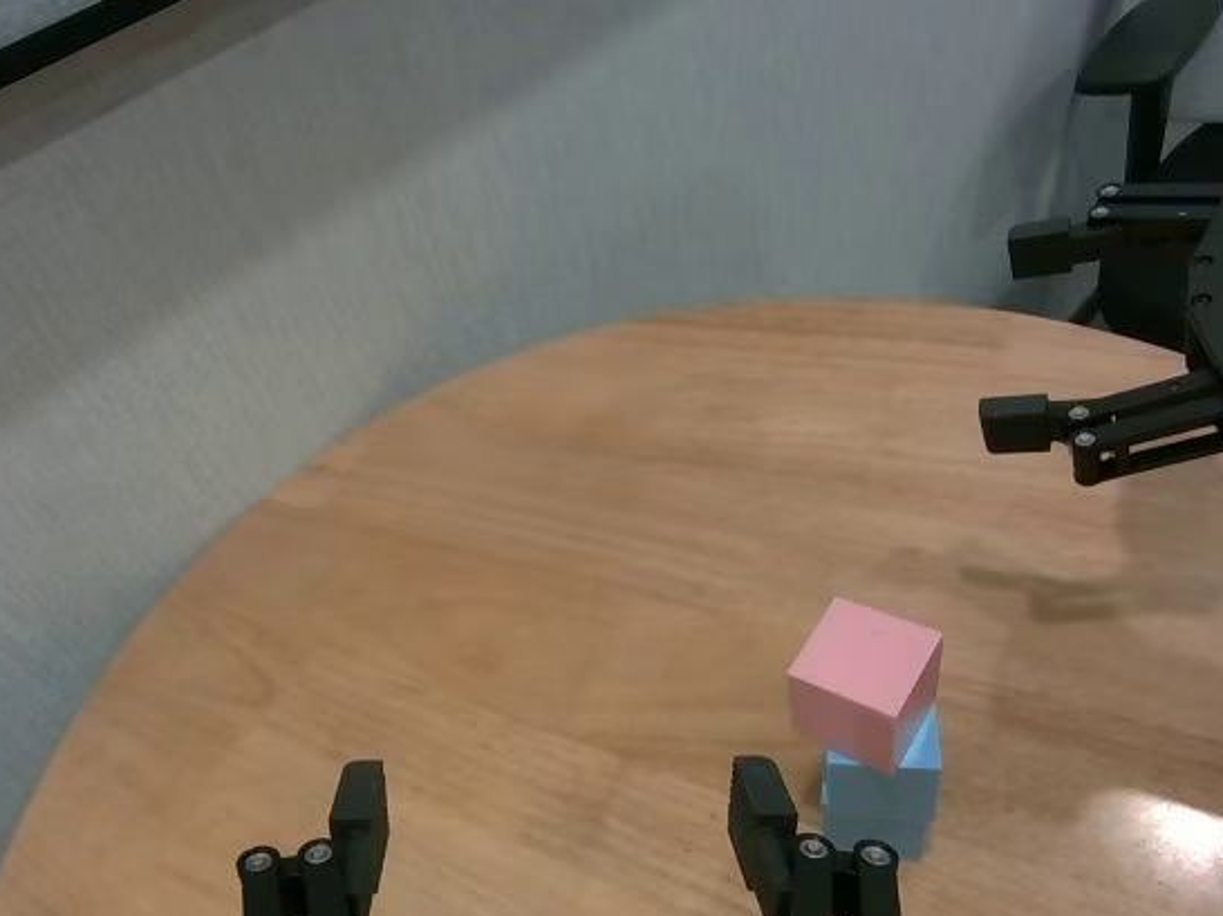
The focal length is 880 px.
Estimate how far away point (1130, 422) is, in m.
0.242
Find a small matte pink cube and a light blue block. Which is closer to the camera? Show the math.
Small matte pink cube: pixel (863, 679), depth: about 22.9 cm
Light blue block: pixel (854, 791), depth: about 25.6 cm
Compare the depths: 22.9 < 25.6
Answer: small matte pink cube
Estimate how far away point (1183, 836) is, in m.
0.264
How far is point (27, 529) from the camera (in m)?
0.430
